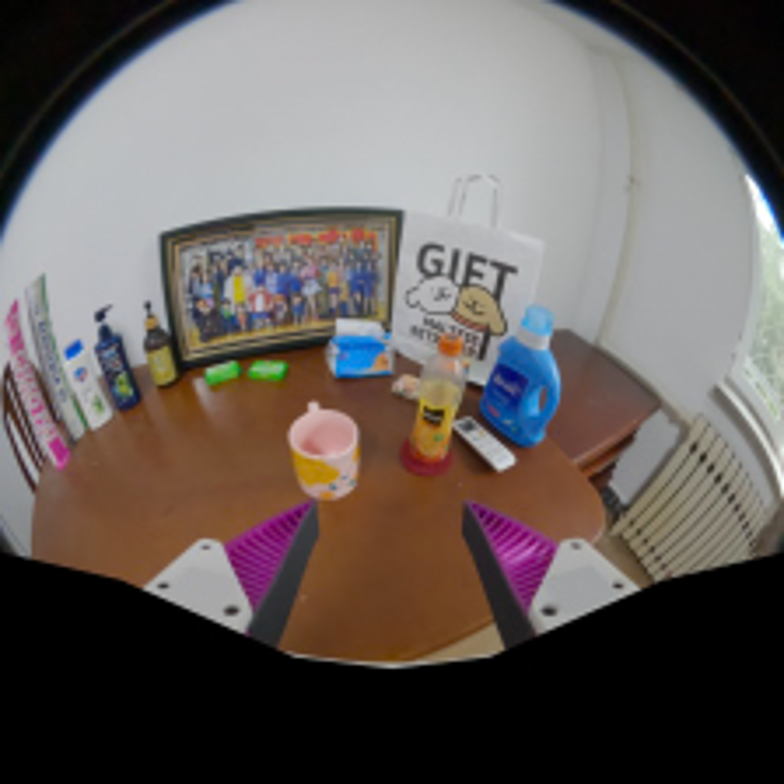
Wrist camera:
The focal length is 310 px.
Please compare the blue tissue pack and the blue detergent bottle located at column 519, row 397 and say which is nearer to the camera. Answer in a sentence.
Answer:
Checking the blue tissue pack against the blue detergent bottle located at column 519, row 397, the one with less depth is the blue detergent bottle.
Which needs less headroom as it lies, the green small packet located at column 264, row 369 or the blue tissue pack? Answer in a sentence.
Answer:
Of the green small packet located at column 264, row 369 and the blue tissue pack, the green small packet is less tall.
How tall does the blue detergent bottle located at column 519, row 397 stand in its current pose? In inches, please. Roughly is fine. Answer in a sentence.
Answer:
The blue detergent bottle located at column 519, row 397 stands 9 inches high.
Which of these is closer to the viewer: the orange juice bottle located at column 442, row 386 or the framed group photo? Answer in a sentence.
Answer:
Of the orange juice bottle located at column 442, row 386 and the framed group photo, the camera is closer to the orange juice bottle.
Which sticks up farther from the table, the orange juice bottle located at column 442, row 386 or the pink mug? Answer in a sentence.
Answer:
The one that's taller is the orange juice bottle.
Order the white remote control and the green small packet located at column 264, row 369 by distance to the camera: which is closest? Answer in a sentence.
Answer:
Weighing the white remote control against the green small packet located at column 264, row 369 for camera distance, the nearer is the white remote control.
